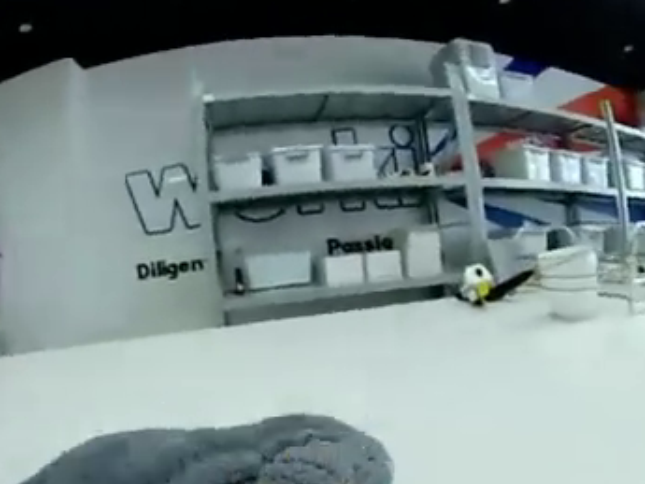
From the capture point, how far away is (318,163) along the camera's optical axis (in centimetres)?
219.6

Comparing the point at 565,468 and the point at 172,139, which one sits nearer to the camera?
the point at 565,468

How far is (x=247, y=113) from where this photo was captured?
2.281 meters

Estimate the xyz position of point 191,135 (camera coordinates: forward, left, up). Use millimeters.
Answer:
(2544, 871, 756)

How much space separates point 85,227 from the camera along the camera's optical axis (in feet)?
7.657

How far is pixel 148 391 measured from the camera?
1.519ft

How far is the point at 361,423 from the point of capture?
32.8 cm

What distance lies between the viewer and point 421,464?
0.245 m

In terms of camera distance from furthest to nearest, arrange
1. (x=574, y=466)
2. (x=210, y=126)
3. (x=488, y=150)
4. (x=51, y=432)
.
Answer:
(x=488, y=150) → (x=210, y=126) → (x=51, y=432) → (x=574, y=466)

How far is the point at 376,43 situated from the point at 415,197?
4.232 feet

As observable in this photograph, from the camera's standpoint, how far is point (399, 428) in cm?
30.7

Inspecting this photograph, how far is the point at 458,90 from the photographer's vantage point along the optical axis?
2.176 m

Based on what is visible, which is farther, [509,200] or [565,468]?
[509,200]

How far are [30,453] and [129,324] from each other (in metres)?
2.341

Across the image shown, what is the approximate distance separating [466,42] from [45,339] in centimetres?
340.3

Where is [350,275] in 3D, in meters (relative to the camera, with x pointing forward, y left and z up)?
(2.313, -0.165, -0.196)

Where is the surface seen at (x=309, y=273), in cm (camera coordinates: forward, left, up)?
(233.4, 7.6, -18.8)

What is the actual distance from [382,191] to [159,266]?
1.586m

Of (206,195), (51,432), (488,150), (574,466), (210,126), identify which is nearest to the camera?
(574,466)

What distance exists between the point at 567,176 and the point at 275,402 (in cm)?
278.5

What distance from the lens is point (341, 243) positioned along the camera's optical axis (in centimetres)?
268.2

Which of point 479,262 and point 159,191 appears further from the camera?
point 159,191

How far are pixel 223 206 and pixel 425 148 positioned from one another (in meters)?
1.477
